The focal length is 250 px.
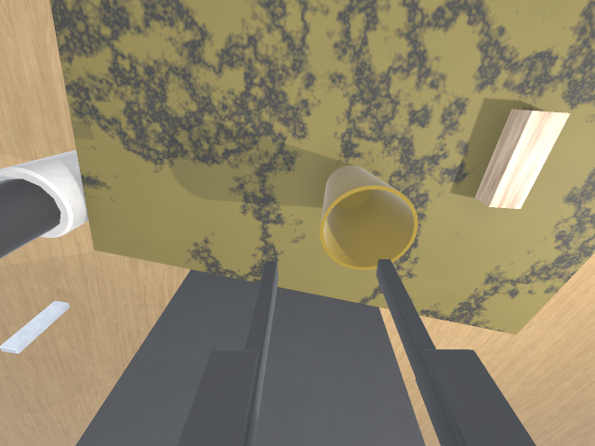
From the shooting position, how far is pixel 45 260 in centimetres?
116.5

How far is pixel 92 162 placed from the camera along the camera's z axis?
0.284m

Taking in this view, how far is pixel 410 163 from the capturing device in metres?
0.273

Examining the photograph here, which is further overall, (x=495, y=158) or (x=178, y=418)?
(x=178, y=418)

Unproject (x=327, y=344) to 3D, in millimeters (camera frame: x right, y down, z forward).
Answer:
(85, 341, 701)

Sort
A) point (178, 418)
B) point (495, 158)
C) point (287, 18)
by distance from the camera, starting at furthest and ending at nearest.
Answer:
point (178, 418) > point (495, 158) > point (287, 18)

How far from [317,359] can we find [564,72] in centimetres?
68.0

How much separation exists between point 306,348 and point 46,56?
3.906 feet

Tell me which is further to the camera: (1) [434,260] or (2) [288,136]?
(1) [434,260]

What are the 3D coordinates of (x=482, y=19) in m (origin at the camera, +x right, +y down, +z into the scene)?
(0.159, -0.175, 0.215)

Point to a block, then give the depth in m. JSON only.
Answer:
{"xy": [519, 157], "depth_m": 0.242}

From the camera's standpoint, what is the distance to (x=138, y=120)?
262 mm

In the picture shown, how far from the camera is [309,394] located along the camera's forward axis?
0.573m

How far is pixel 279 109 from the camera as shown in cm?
25.3

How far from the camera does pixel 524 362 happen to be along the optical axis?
1.391 metres

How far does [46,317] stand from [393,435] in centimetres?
155.2

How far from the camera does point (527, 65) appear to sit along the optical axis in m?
0.229

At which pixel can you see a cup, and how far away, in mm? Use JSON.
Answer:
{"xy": [364, 219], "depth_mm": 269}

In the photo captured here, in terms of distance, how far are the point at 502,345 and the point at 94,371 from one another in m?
2.386
